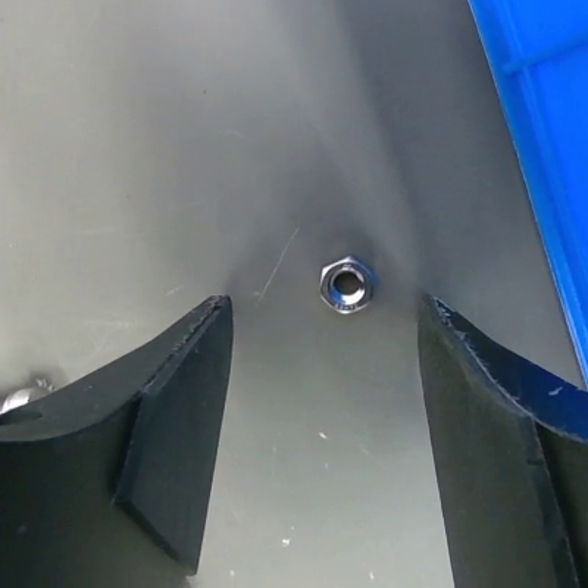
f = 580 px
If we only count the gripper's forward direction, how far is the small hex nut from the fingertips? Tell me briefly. 0.6 centimetres or so.
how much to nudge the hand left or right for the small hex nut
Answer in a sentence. I'd say 0.6 centimetres to the right.
